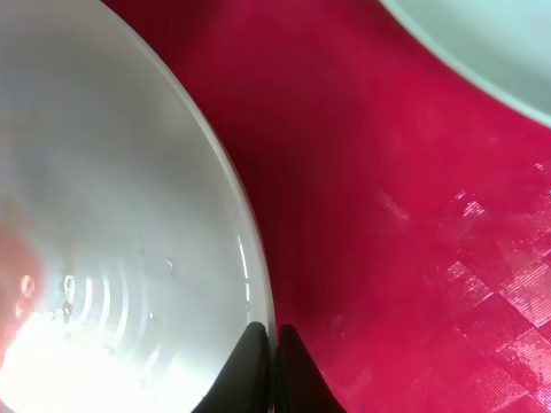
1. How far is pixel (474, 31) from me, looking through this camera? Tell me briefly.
Roughly 73mm from the viewpoint.
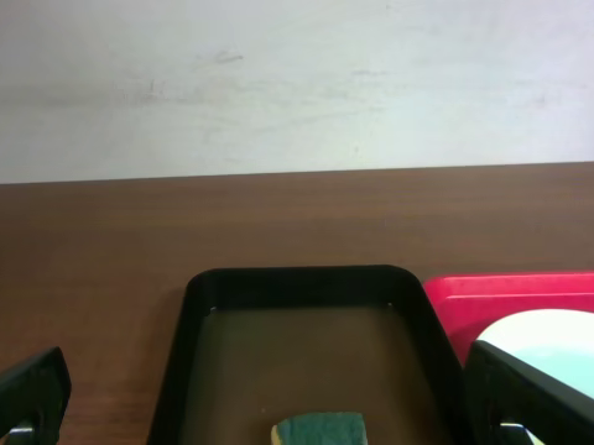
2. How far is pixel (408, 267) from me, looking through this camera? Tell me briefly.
Roughly 409mm from the viewpoint.
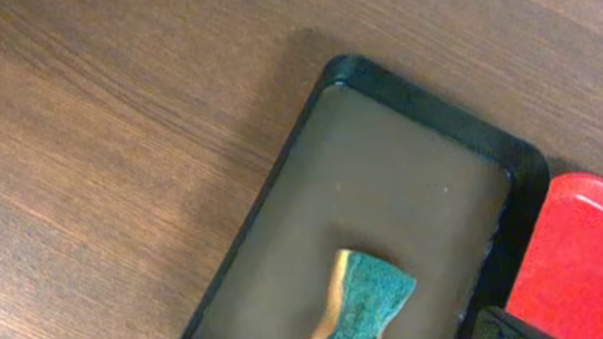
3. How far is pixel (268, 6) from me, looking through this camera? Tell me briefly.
Roughly 440mm from the viewpoint.
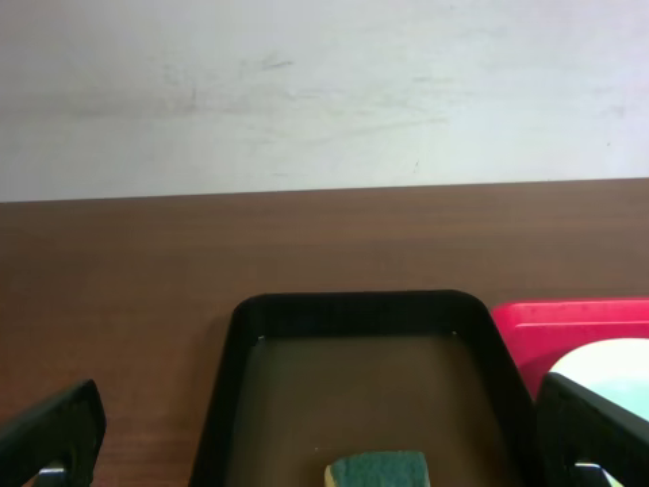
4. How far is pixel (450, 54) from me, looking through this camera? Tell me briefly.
Roughly 531mm from the viewpoint.
